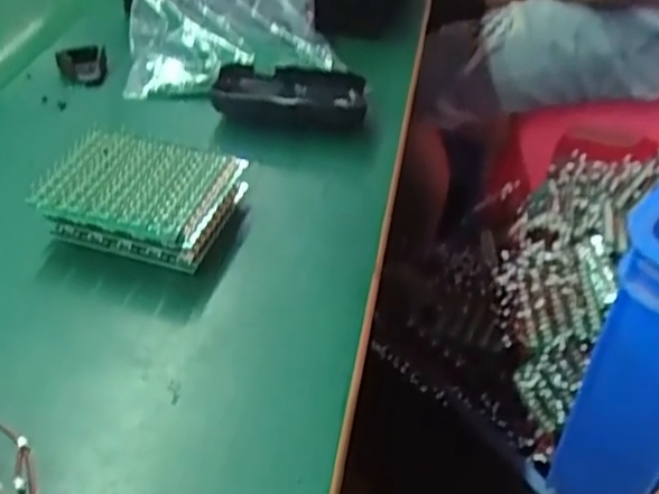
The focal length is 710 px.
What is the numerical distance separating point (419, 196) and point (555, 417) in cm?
48.1

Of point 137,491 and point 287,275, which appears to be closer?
point 137,491

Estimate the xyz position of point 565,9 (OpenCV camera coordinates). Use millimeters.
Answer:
(344, -347, 1047)

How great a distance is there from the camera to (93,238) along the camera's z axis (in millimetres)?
398

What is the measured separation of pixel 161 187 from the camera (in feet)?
1.308

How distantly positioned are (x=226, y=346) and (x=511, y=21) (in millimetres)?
894

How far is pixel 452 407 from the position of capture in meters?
0.810

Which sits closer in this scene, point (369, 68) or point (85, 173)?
point (85, 173)

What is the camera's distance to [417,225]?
1186 mm

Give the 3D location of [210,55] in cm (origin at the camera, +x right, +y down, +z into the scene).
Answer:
(-9.3, -15.0, 55.7)

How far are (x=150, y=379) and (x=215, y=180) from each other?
0.411 ft

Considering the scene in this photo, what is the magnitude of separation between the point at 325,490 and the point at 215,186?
0.185 m

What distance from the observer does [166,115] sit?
524 mm

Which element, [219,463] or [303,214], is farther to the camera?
[303,214]

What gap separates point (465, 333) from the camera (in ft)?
2.751

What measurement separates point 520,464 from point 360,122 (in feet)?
1.484

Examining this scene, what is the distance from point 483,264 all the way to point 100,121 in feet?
1.566

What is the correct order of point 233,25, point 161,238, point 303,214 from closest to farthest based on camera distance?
1. point 161,238
2. point 303,214
3. point 233,25

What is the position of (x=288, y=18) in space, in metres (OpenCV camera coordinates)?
(-0.033, -0.182, 0.569)

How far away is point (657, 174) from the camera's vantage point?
77.7cm

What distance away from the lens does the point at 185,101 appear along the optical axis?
1.724ft

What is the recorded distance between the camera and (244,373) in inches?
13.67

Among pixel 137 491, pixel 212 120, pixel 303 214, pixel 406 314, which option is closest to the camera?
pixel 137 491
